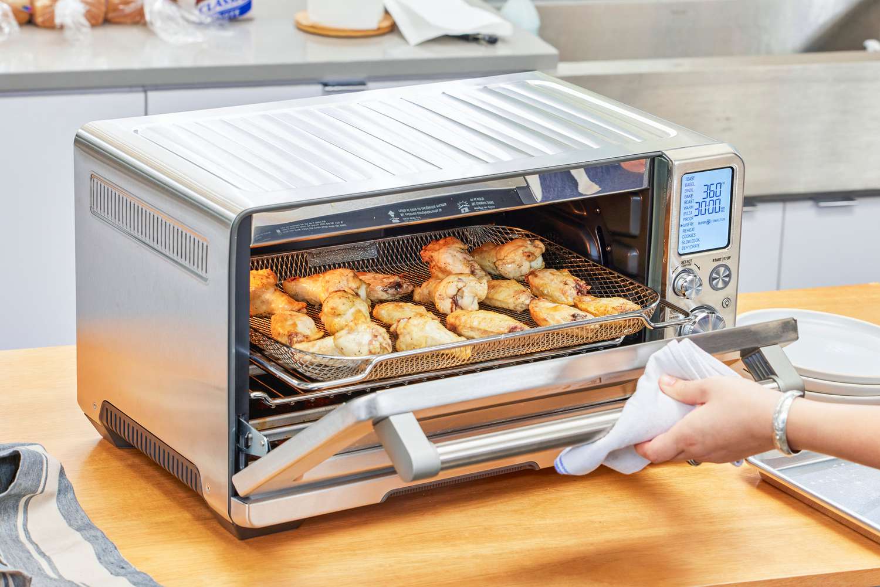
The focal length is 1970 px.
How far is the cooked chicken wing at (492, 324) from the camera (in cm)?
218.5
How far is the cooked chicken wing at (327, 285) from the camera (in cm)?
223.0
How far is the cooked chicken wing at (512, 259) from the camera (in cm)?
229.6
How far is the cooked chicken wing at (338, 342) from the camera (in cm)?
210.5
